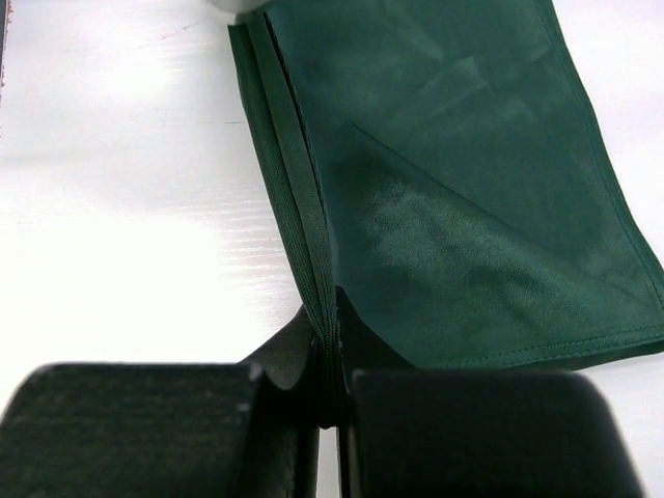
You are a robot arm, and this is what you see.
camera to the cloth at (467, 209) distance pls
The camera sees the cloth at (467, 209) at a depth of 20.6 centimeters.
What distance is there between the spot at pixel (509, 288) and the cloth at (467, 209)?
A straight line from the spot at pixel (509, 288) to the cloth at (467, 209) would be 4.4 centimeters long.
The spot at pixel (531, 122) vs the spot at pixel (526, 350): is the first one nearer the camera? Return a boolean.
false
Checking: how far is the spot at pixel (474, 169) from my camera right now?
The spot at pixel (474, 169) sits 21.2 centimeters from the camera.
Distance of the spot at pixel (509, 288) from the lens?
The spot at pixel (509, 288) has a depth from the camera of 19.6 centimeters.
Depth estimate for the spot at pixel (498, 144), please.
The camera sees the spot at pixel (498, 144) at a depth of 21.5 centimeters.
